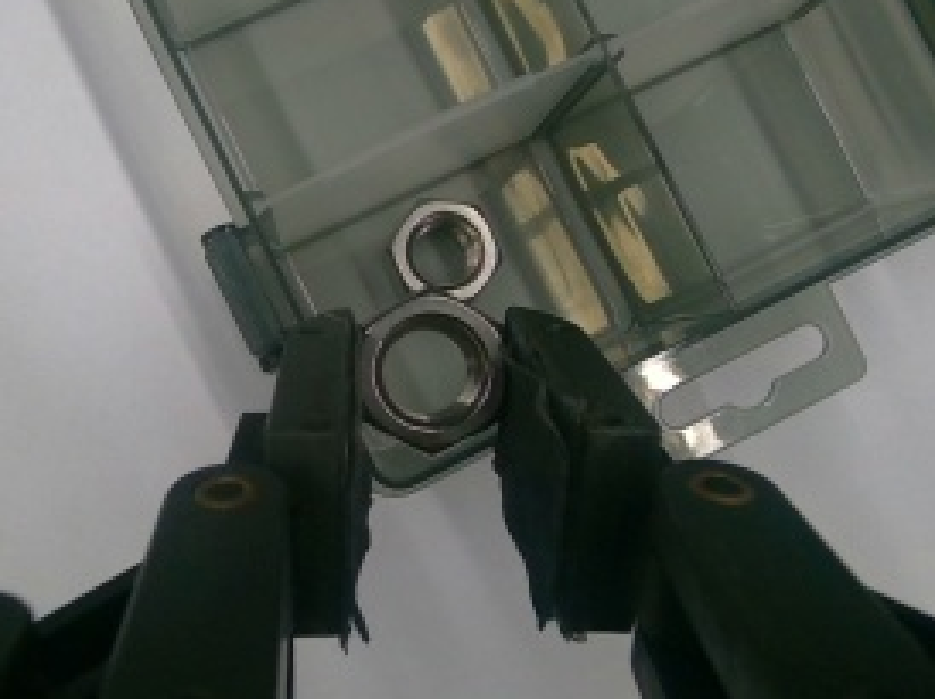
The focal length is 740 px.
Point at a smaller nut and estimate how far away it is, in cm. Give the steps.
Position in the image: (431, 315)
Opposite edges: (429, 294), (429, 451)
Apparent size = 451 − 294 = 157 px
True size ≈ 2.0 cm
Depth = focal length × true size / apparent size = 740 × 2.0 / 157 = 9.4 cm
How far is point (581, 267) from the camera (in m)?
0.16
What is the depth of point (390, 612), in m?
0.15
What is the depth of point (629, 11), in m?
0.16
